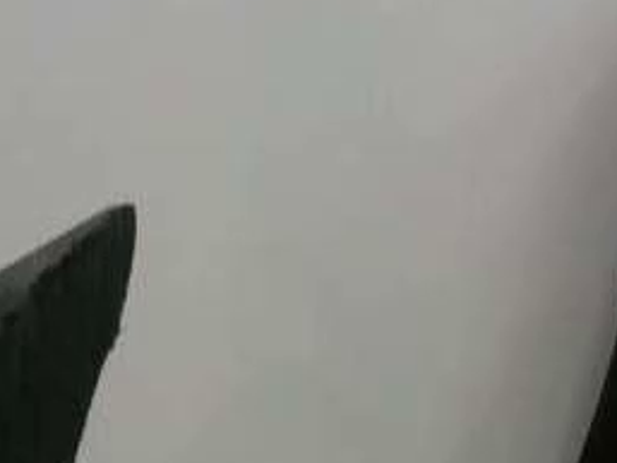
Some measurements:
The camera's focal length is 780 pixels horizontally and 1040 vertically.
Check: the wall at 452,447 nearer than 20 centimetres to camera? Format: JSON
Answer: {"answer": false}
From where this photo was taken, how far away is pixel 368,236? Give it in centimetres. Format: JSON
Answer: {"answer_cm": 43.4}
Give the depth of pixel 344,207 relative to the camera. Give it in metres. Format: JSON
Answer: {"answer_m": 0.430}
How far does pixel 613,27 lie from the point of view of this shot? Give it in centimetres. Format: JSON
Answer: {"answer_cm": 40.4}
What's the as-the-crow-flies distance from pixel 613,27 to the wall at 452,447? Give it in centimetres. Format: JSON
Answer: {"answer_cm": 20.5}
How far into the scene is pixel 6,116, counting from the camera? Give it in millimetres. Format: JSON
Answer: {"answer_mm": 420}
